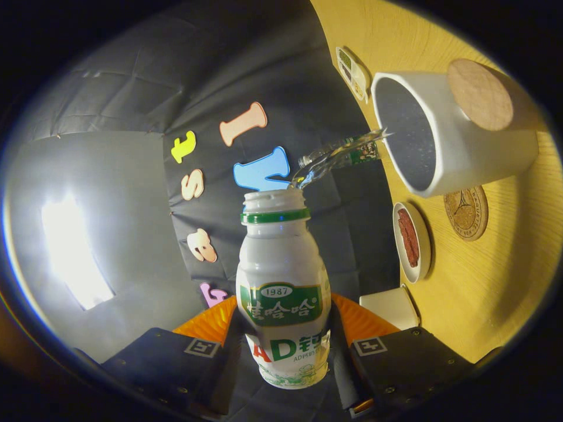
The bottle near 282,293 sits 8.8 centimeters from the camera.
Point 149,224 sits 121.1 centimeters from the camera.
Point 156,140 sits 119.9 centimeters from the camera.
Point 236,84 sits 74.7 centimeters from the camera.
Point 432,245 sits 22.7 centimeters from the camera.
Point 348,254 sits 71.5 centimeters from the camera.
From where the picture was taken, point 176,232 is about 120.1 centimeters away.
